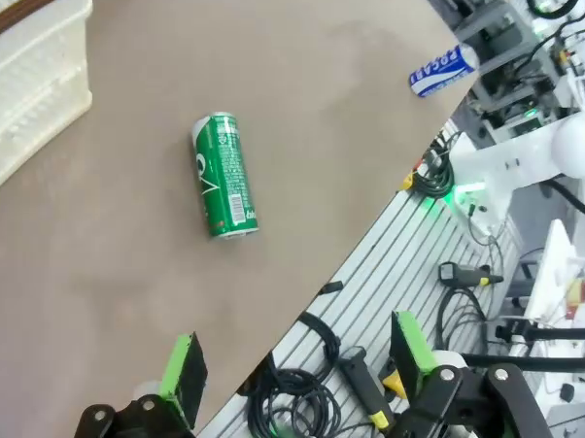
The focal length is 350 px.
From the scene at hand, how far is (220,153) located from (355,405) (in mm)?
475

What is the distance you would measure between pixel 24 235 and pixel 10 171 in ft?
0.233

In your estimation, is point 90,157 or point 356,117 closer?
point 90,157

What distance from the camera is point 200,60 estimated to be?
1.385 ft

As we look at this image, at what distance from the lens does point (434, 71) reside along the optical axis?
0.493 metres

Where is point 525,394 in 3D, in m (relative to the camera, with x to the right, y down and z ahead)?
(0.069, 0.051, 0.078)

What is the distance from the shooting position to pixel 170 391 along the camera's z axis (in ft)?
0.332

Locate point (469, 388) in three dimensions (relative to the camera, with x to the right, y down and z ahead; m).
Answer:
(0.055, 0.052, 0.090)

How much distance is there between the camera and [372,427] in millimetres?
556

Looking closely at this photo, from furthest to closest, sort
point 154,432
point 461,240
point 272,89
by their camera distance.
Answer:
point 461,240 > point 272,89 > point 154,432

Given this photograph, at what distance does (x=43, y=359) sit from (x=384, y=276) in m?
0.546

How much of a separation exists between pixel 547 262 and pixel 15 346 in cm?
106.3

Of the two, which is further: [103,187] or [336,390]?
[336,390]

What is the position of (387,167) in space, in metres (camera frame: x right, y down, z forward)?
(0.145, -0.079, 0.523)

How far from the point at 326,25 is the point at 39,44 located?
0.447m

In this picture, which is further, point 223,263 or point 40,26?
point 223,263

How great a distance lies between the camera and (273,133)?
43.8 centimetres

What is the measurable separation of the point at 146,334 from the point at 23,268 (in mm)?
146

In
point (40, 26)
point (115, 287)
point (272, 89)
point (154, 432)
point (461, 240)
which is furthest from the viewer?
point (461, 240)

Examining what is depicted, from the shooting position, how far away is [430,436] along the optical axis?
0.074 metres

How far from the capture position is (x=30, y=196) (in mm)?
292

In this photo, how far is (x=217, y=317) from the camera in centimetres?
37.6

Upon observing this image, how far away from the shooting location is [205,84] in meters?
0.419
